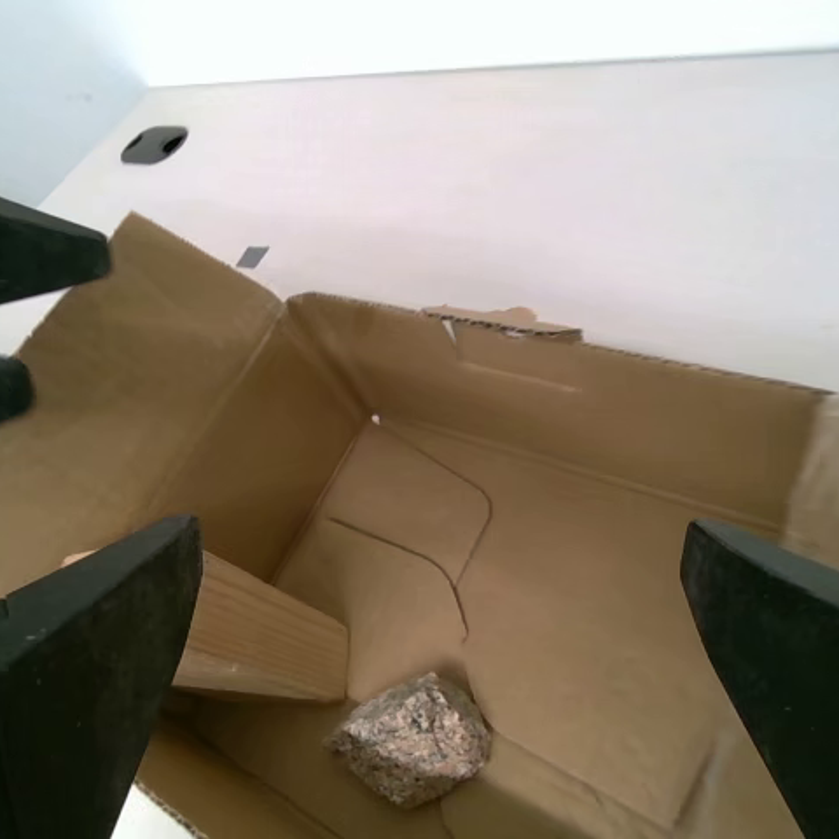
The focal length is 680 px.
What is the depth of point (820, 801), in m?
0.08
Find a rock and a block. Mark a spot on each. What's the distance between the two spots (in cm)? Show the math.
Rock: at (411, 740), depth: about 27.0 cm
Block: at (259, 645), depth: about 25.8 cm
Offset across the image: about 7.1 cm
Depth offset = 27.0 - 25.8 = 1.2 cm
Straight-line distance = sqrt(offset across the image^2 + depth offset^2) = sqrt(7.1^2 + 1.2^2) = 7.2 cm
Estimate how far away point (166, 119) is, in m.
0.77
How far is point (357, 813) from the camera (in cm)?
28.6
